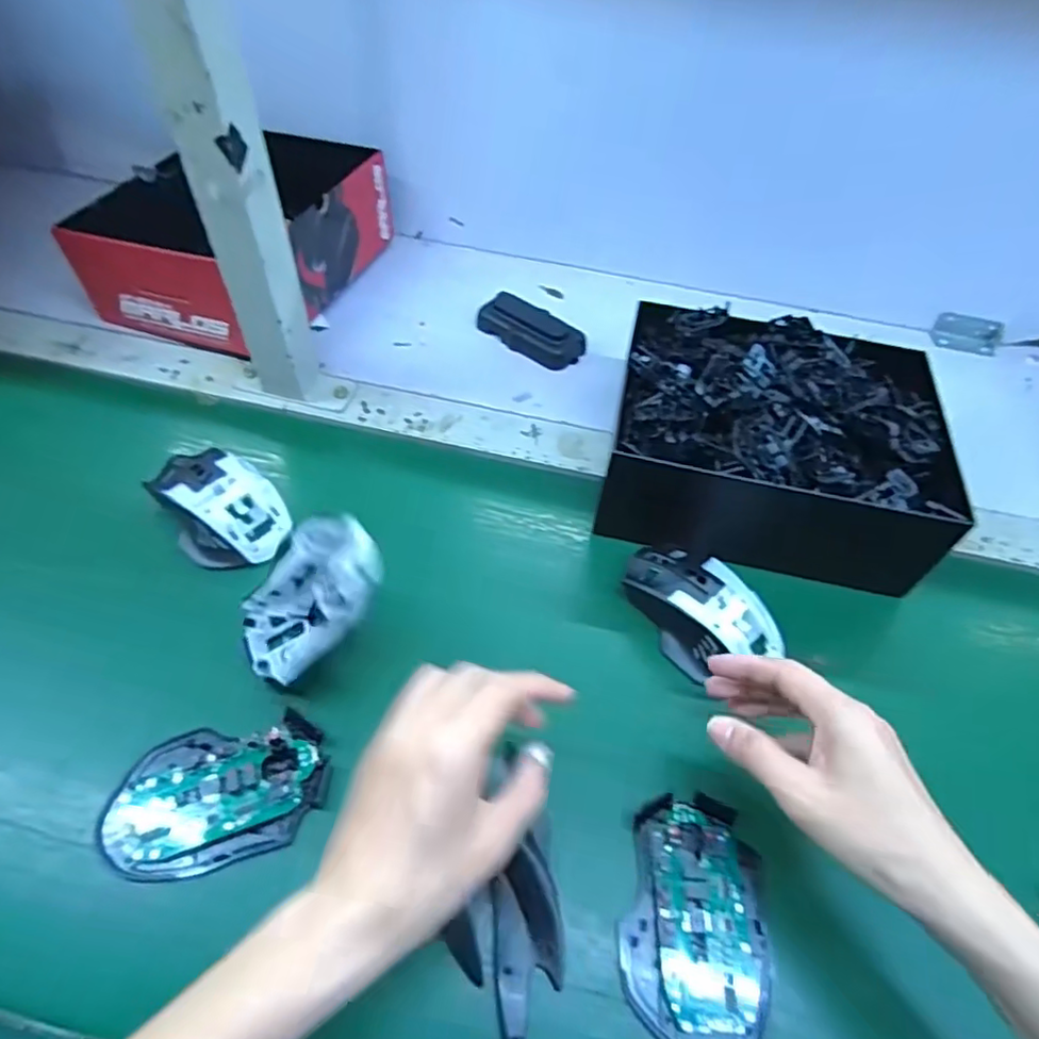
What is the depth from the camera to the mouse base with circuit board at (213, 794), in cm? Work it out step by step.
Edges: (96, 841), (331, 760)
Real span across the line of sight ~ 13.7 cm
Span in pixels = sqrt((331 - 96)**2 + (841 - 760)**2) = 249 px
Focal length ~ 640 px
Depth = focal length * real span / span in pixels = 640 * 13.7 / 249 = 35.2 cm
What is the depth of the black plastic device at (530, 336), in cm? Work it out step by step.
Edges: (481, 306), (580, 357)
Real span across the line of sight ~ 10.6 cm
Span in pixels = sqrt((580 - 481)**2 + (357 - 306)**2) = 111 px
Depth = focal length * real span / span in pixels = 640 * 10.6 / 111 = 61.1 cm
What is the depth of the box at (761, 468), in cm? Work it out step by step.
Edges: (612, 444), (974, 520)
Real span across the line of sight ~ 28.0 cm
Span in pixels = sqrt((974 - 612)**2 + (520 - 444)**2) = 370 px
Depth = focal length * real span / span in pixels = 640 * 28.0 / 370 = 48.4 cm
